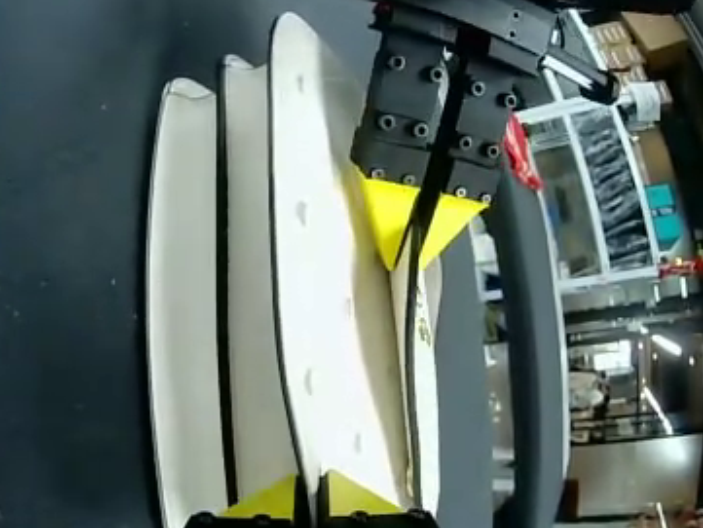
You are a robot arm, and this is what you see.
Report the depth value at the spot at [332, 454]. 11 centimetres or so.
Which has the larger distance to the camera, the bag seen at [314, 285] or the spot at [415, 143]? The spot at [415, 143] is more distant.
The spot at [14, 150] or the spot at [583, 367]: which one is nearer the camera? The spot at [14, 150], by the look of it.
Give the depth of the spot at [483, 71] relative to the camera. Somewhere near 13 centimetres.
what is distance between the spot at [544, 0] and the bag seen at [314, 285] It comes to 13 centimetres.
In three-dimensional space, how far apart are the spot at [415, 143] and the spot at [441, 213]? Roughly 3 centimetres in a straight line.
Can you tell how far the spot at [544, 0] is from the camera? Roughly 11 centimetres.
